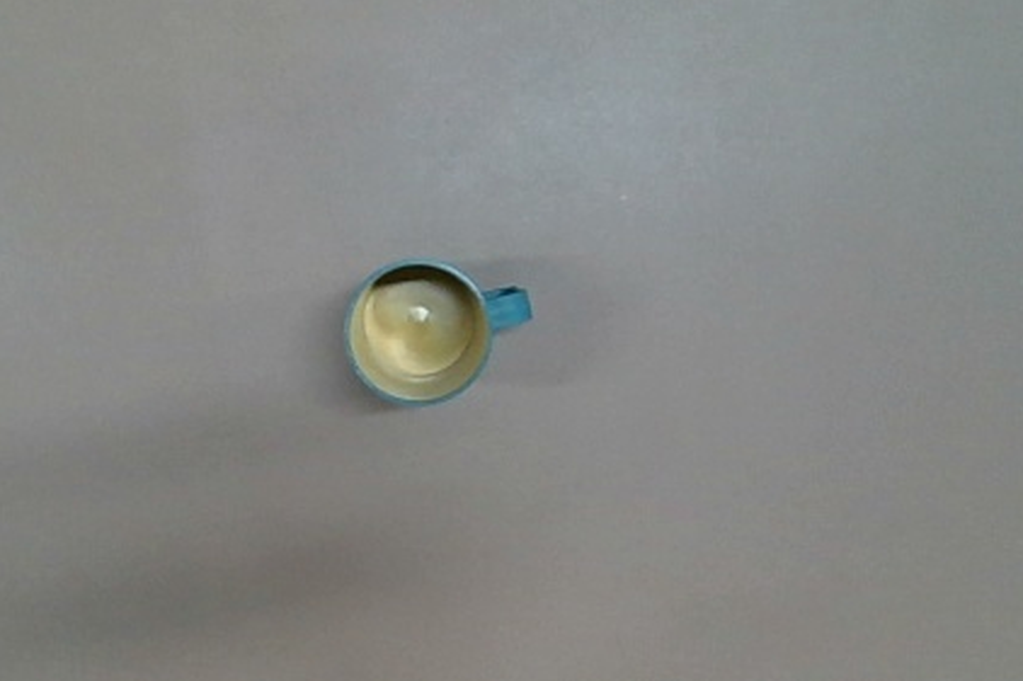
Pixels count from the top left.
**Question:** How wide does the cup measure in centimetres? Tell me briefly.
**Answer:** Measured across, the cup comes to 9.7 cm.

